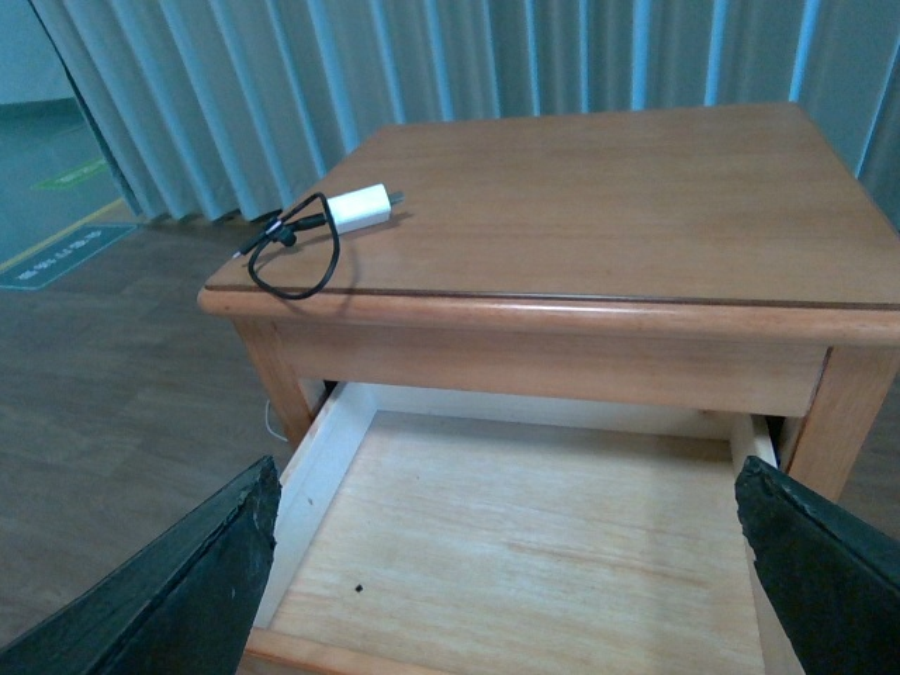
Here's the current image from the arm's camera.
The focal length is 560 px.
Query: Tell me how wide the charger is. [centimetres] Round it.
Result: 3 cm
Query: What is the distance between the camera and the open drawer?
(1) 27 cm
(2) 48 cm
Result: 2
